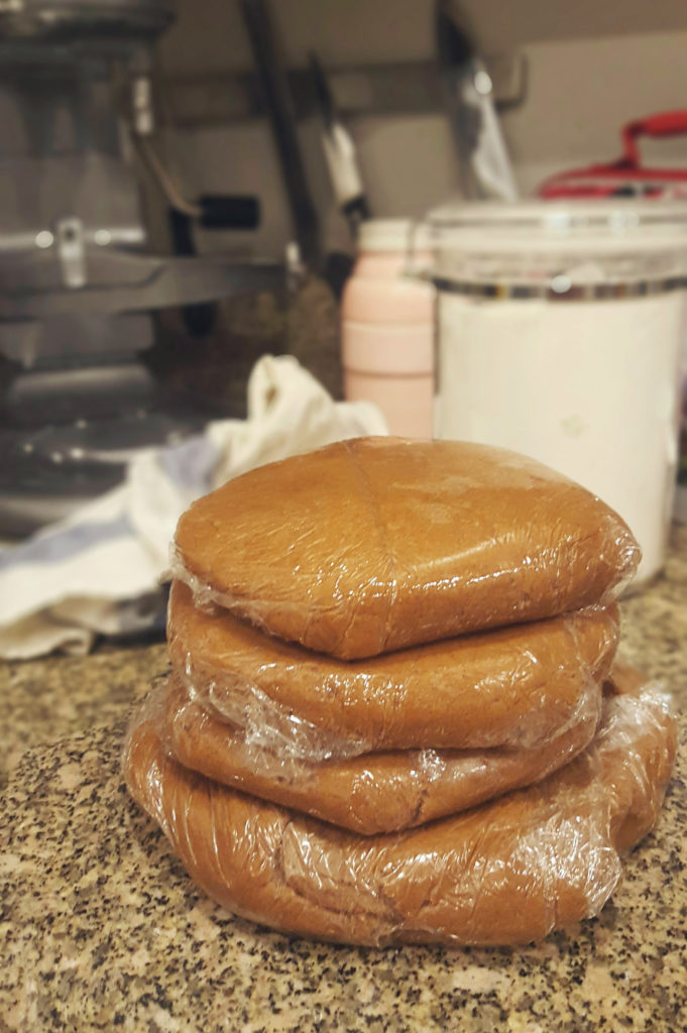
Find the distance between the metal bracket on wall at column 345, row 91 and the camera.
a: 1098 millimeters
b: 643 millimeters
a
